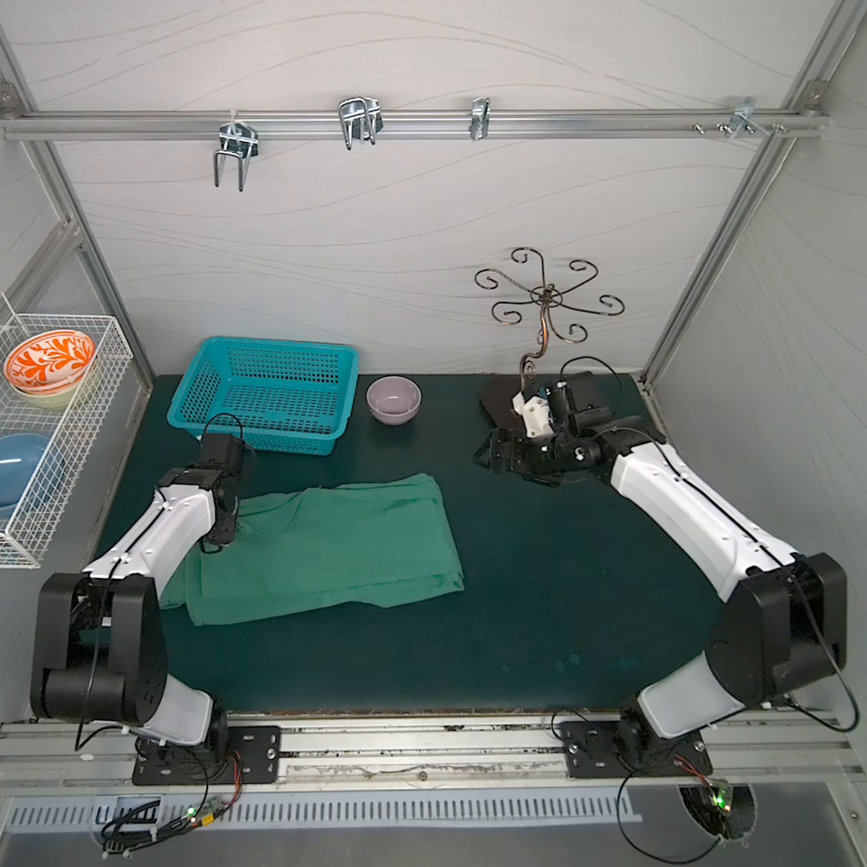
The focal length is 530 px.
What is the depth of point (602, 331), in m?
1.165
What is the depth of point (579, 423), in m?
0.663
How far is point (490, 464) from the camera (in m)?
0.766
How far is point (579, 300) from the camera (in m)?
0.919
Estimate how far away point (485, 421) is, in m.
1.160
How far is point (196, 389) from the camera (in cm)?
110.8
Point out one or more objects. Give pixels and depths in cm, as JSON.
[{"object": "small pink bowl", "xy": [393, 399], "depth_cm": 114.5}]
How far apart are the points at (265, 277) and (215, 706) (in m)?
0.767
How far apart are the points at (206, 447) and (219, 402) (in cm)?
46.1
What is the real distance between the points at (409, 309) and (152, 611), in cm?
84.4
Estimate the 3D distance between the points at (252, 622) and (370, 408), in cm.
47.4
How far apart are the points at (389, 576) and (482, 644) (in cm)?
18.4
